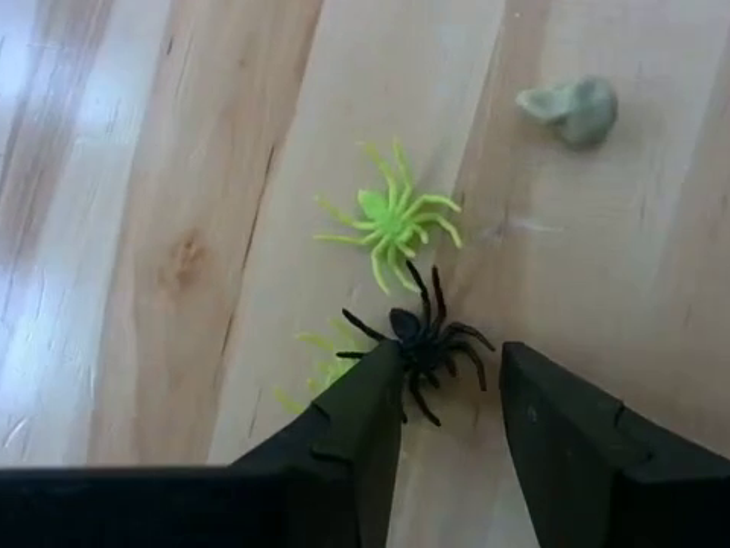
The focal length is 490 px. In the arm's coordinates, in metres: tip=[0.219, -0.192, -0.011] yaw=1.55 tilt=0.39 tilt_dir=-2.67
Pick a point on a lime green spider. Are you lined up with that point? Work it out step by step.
Lime green spider: at (396, 229)
Spot straight below the gripper: (453, 363)
Offset right in the picture ≈ -0.014 m
Offset up in the picture ≈ 0.031 m
Picture right, in the arm's axes = (cos(yaw), sin(yaw)) = (cos(1.55), sin(1.55)) = (0.021, 1.000)
Picture up, in the arm's axes = (-sin(yaw), cos(yaw)) = (-1.000, 0.021)
Move = offset right × picture right + offset up × picture up = -0.014 × (0.021, 1.000) + 0.031 × (-1.000, 0.021) = (-0.031, -0.013) m
Target = tip + move = (0.219, -0.192) + (-0.031, -0.013) = (0.188, -0.205) m
Distance to move = √((-0.031)² + (-0.013)²) = 0.034 m
Lined up (within 0.02 m)? 0.034 ≥ 0.02, so no
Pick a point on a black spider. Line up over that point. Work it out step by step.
Black spider: at (428, 343)
Spot straight below the gripper: (453, 363)
Offset right in the picture ≈ -0.006 m
Offset up in the picture ≈ 0.005 m
Picture right, in the arm's axes = (cos(yaw), sin(yaw)) = (cos(1.55), sin(1.55)) = (0.021, 1.000)
Picture up, in the arm's axes = (-sin(yaw), cos(yaw)) = (-1.000, 0.021)
Move = offset right × picture right + offset up × picture up = -0.006 × (0.021, 1.000) + 0.005 × (-1.000, 0.021) = (-0.005, -0.006) m
Target = tip + move = (0.219, -0.192) + (-0.005, -0.006) = (0.214, -0.198) m
Distance to move = √((-0.005)² + (-0.006)²) = 0.008 m
Lined up before moving (within 0.02 m)? 0.008 < 0.02, so yes
